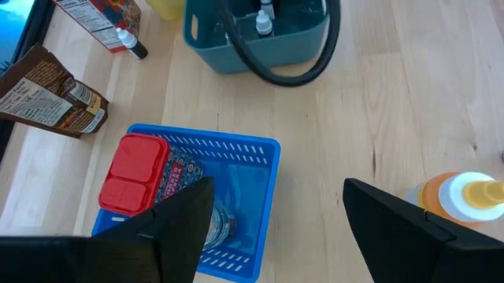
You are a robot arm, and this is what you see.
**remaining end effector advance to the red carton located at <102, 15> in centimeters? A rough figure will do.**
25

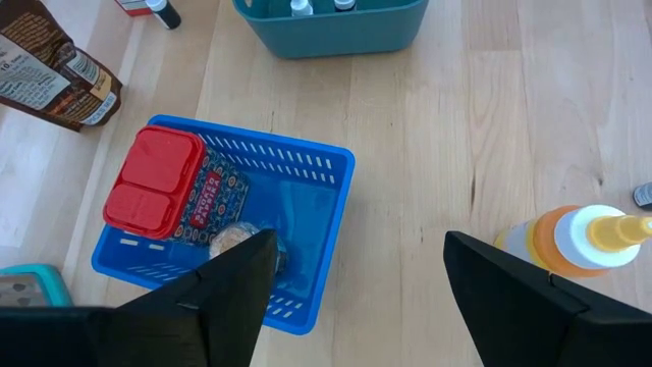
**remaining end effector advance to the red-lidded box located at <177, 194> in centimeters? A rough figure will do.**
8

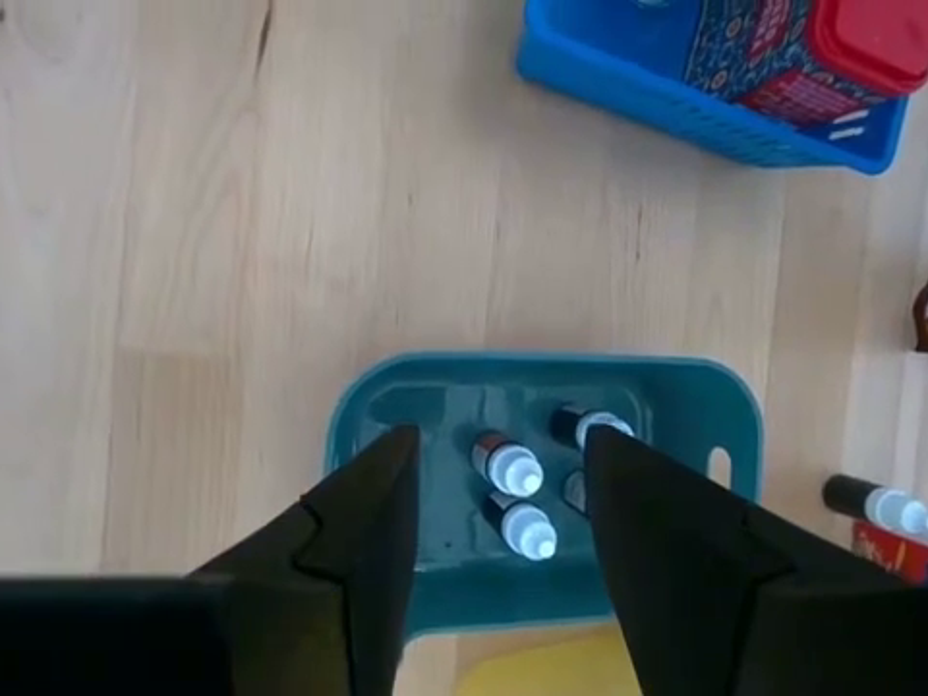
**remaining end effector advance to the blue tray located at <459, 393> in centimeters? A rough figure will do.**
14

